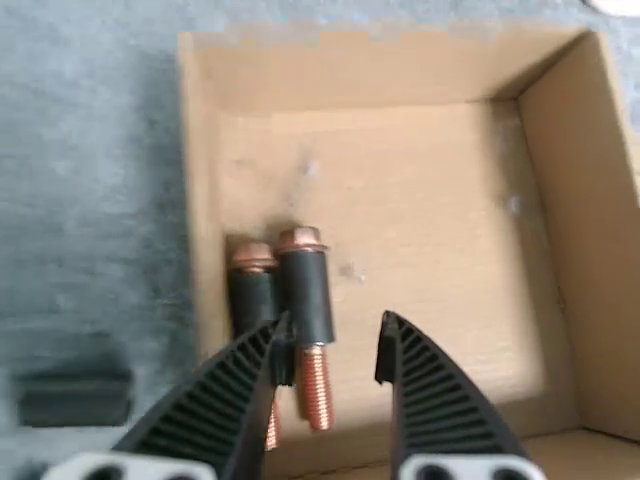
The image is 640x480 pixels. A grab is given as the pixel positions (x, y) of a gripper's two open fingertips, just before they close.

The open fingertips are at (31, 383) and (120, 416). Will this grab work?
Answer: No

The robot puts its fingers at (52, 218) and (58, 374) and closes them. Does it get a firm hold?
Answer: No

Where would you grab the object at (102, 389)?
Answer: [[81, 457], [91, 341]]

